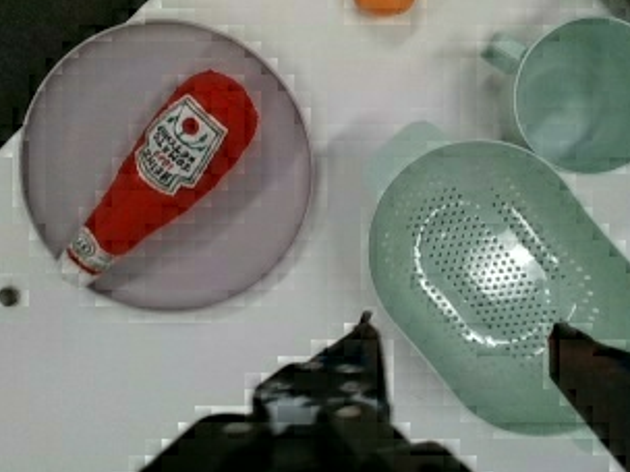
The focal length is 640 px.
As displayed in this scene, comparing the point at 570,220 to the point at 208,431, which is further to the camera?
the point at 570,220

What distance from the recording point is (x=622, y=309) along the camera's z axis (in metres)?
0.490

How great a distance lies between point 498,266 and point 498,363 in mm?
80

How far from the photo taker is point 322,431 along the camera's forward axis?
0.107 m

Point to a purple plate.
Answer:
[249, 230]

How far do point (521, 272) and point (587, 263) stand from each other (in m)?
0.052

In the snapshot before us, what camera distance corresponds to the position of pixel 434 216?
52.9cm

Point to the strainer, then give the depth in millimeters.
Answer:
[508, 282], 529 millimeters

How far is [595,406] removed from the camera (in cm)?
15.4

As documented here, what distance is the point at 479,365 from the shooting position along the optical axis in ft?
1.693

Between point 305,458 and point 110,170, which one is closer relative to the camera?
point 305,458

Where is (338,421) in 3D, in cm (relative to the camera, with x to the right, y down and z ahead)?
(0.4, 3.1, 10.6)

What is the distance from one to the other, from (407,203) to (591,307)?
170mm

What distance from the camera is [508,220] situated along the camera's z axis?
0.522 metres

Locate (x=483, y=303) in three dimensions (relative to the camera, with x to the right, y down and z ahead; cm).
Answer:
(14.1, 5.7, 53.0)

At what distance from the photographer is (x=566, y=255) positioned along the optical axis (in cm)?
51.1

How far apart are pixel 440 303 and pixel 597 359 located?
1.259 ft

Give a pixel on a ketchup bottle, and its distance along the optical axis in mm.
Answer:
(166, 168), 517 mm

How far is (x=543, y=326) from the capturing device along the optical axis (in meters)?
0.523

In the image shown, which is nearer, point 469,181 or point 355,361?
point 355,361
